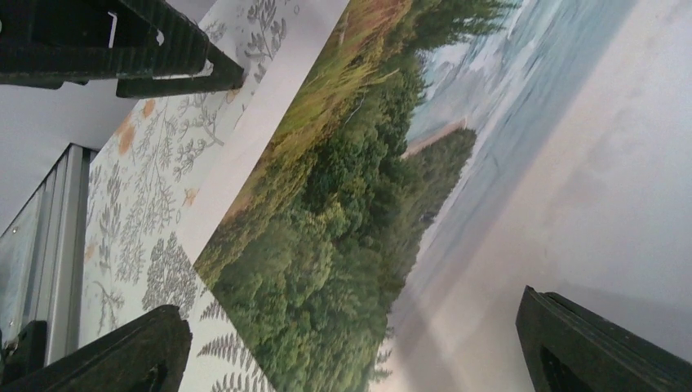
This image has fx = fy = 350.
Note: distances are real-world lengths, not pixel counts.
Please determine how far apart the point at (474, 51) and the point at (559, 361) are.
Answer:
About 108 millimeters.
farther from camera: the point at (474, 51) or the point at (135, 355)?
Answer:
The point at (474, 51).
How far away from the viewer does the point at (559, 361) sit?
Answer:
About 82 millimeters.
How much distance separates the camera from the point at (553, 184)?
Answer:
About 105 millimeters.
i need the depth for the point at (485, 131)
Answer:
About 122 millimeters.
